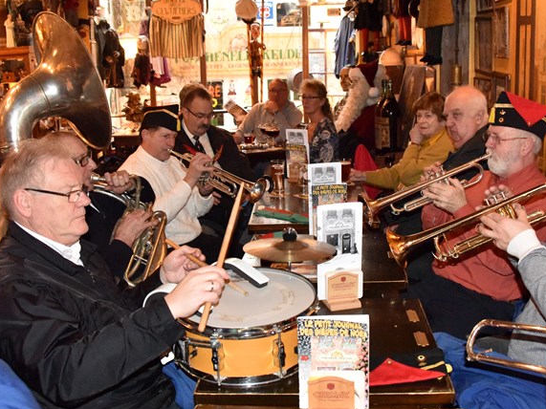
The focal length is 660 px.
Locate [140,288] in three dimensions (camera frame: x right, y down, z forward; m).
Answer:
(-0.53, 0.34, 2.72)

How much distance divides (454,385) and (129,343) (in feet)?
4.10

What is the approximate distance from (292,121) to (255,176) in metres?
1.79

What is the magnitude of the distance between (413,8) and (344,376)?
20.0ft

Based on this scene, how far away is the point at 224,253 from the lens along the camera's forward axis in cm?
220

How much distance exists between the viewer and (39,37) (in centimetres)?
313

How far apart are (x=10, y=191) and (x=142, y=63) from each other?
939 centimetres

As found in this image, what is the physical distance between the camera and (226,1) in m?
12.1

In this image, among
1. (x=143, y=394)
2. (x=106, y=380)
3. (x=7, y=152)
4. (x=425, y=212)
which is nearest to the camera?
(x=106, y=380)

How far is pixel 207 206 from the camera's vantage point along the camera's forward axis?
4569 millimetres

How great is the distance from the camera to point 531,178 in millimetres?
3072

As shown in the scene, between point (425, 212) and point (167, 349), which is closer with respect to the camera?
point (167, 349)

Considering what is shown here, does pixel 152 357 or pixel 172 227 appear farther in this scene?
pixel 172 227

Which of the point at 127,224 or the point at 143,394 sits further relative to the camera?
the point at 127,224

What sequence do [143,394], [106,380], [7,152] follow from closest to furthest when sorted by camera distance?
[106,380]
[143,394]
[7,152]

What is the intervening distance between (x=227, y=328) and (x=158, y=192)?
7.48 feet

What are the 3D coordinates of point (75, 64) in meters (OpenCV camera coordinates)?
(-0.92, -0.65, 3.13)

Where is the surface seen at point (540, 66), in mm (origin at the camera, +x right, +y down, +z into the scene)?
(1749, -903, 4188)

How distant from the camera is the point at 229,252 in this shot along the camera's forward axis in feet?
17.5

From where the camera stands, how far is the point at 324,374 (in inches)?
72.3

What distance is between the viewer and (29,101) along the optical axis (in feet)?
9.52

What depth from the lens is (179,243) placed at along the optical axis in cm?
423

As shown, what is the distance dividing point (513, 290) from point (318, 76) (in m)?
9.65
